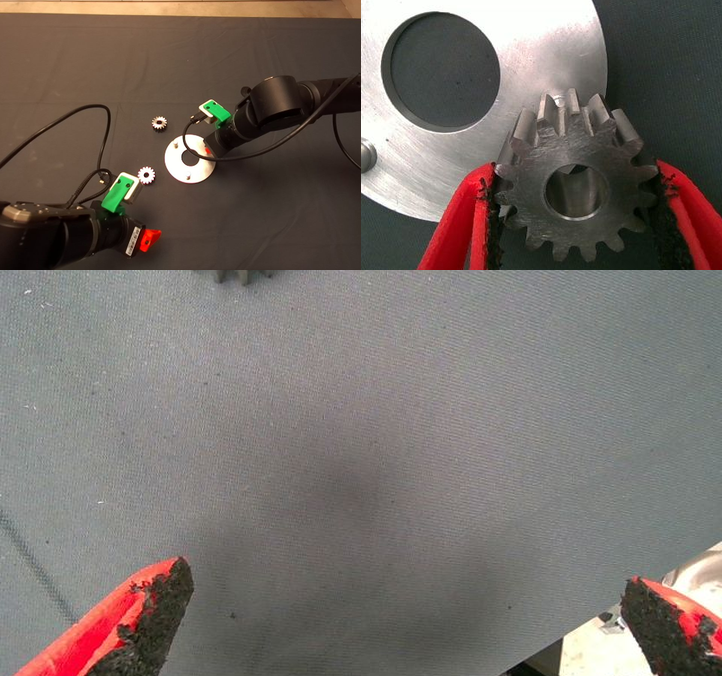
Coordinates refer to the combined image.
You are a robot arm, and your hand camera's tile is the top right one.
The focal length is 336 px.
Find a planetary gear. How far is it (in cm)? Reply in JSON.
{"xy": [562, 228], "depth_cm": 8.5}
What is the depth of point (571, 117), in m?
0.080
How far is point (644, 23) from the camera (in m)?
0.137
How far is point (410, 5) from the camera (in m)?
0.134
